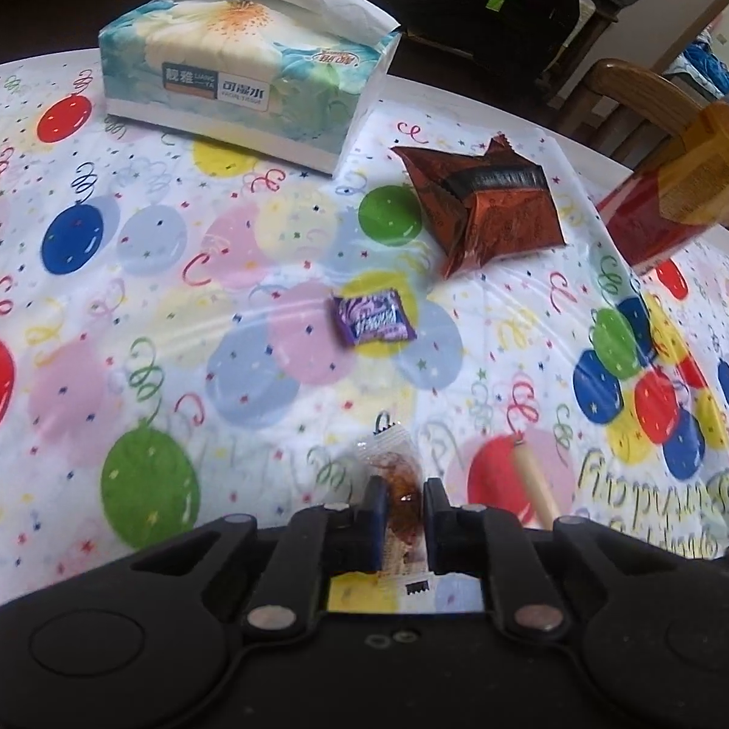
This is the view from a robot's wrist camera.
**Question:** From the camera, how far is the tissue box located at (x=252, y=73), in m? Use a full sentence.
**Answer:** The tissue box located at (x=252, y=73) has a depth from the camera of 0.174 m.

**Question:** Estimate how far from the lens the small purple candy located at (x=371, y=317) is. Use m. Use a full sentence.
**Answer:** In camera coordinates, the small purple candy located at (x=371, y=317) has a depth of 0.211 m.

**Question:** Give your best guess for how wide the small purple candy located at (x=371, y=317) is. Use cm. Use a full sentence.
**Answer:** To grasp the small purple candy located at (x=371, y=317), the gripper must open about 2.3 cm.

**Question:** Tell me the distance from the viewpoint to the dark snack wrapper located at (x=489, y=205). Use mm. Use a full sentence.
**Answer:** The depth of the dark snack wrapper located at (x=489, y=205) is 212 mm.

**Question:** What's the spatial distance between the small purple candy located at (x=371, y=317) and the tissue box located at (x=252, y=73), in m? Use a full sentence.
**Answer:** Measured in 3D, the distance from the small purple candy located at (x=371, y=317) to the tissue box located at (x=252, y=73) is 0.139 m.

